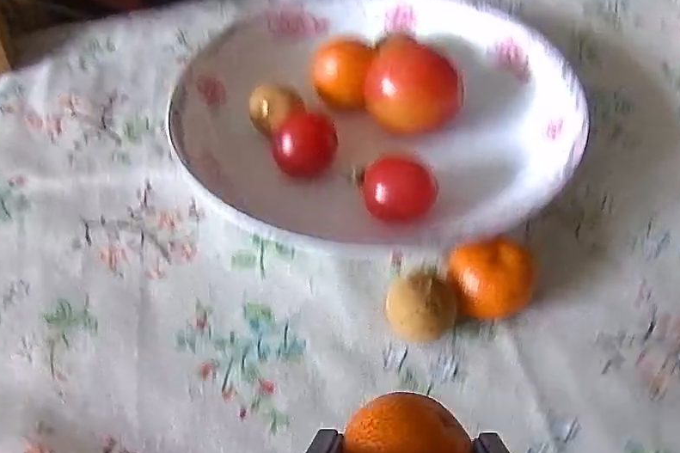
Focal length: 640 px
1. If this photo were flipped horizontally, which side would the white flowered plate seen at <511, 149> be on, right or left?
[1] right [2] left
2
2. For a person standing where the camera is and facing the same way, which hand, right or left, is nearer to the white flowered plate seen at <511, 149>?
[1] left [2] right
2
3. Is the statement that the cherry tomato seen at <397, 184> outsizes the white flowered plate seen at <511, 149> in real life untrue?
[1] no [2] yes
2
